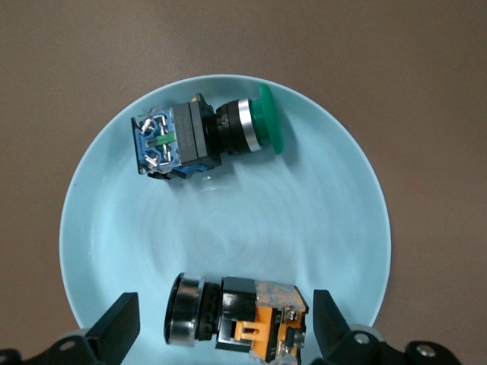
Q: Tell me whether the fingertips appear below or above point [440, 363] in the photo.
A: above
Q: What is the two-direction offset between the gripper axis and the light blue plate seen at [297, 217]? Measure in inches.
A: 1.6 right and 1.7 up
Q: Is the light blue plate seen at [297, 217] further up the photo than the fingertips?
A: yes
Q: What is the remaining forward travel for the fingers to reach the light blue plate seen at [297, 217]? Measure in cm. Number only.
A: 1.3
